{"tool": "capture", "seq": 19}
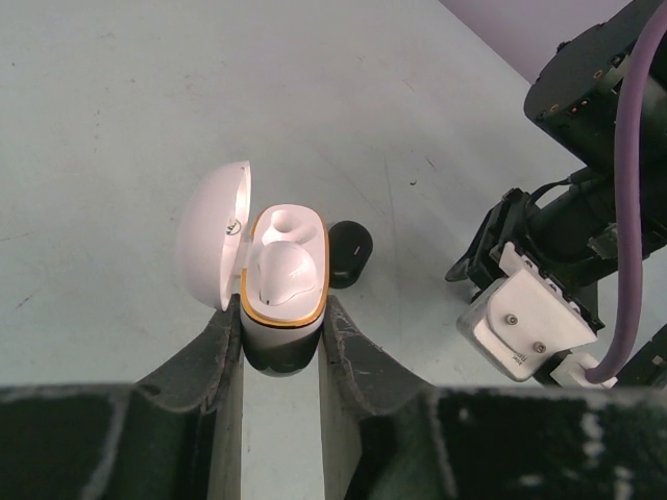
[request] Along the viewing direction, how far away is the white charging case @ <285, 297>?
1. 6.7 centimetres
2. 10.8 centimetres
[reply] 2.
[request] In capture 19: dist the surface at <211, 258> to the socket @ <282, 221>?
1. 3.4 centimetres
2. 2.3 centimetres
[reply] 1.
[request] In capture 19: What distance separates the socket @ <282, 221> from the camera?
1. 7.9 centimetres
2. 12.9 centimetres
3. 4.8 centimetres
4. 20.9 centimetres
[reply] 2.
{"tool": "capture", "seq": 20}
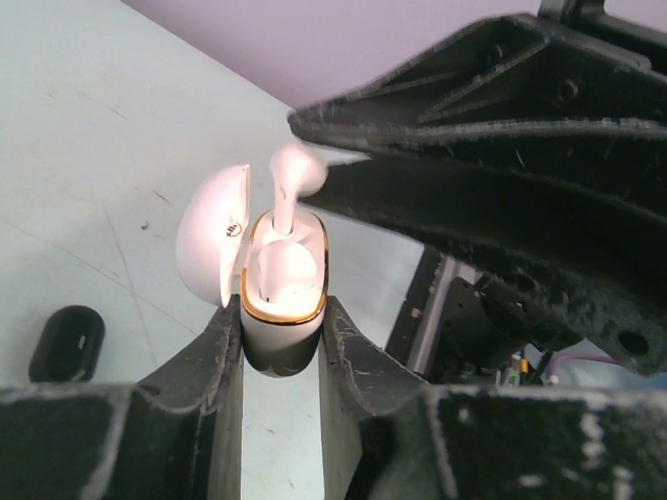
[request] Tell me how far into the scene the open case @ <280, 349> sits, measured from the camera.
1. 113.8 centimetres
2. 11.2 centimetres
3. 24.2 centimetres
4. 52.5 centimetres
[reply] 2.
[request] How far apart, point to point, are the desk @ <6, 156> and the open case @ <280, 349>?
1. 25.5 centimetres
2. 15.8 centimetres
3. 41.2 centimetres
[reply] 3.
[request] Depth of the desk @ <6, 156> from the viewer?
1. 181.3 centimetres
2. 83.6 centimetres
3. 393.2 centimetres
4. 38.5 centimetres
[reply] 4.
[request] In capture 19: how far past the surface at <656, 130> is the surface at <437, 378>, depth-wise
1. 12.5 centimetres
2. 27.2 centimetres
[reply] 1.
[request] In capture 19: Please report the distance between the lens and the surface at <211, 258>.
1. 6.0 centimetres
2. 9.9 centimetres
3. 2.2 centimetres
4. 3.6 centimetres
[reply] 2.
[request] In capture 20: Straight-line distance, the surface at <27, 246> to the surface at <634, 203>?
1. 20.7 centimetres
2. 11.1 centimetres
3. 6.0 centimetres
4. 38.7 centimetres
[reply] 4.
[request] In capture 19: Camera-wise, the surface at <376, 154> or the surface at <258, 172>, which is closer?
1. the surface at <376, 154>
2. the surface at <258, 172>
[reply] 2.
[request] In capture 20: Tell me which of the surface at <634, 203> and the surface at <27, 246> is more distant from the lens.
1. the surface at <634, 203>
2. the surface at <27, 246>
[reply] 2.
